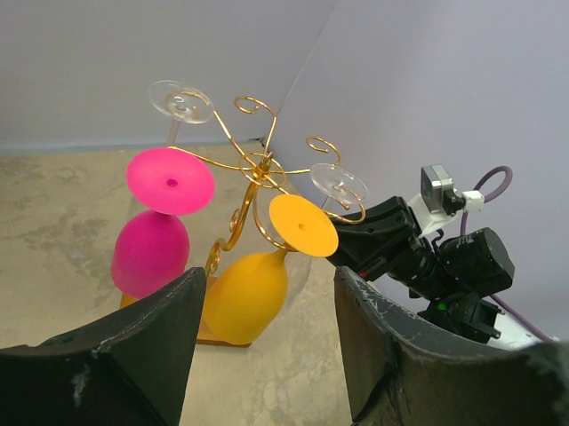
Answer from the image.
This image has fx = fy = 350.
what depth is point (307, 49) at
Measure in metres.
0.904 m
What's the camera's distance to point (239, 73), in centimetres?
83.3 cm
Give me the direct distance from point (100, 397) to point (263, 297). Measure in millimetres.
295 mm
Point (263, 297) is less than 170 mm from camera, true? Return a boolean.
False
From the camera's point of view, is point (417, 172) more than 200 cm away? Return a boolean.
False
